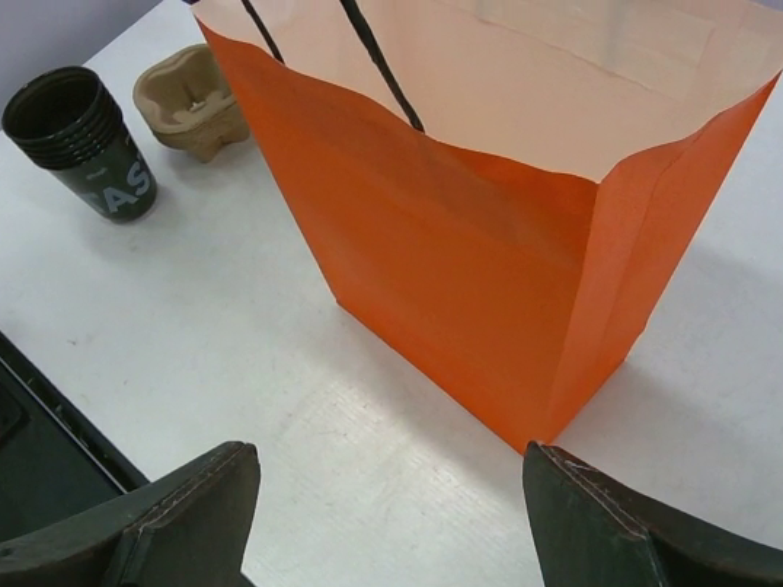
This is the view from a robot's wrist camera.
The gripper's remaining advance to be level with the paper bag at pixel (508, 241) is 90 millimeters.
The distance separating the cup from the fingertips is 444 millimeters.
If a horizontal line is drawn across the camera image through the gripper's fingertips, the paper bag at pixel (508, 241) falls above it.
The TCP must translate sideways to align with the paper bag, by 48 millimeters to the right.
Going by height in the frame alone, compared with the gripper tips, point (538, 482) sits lower.
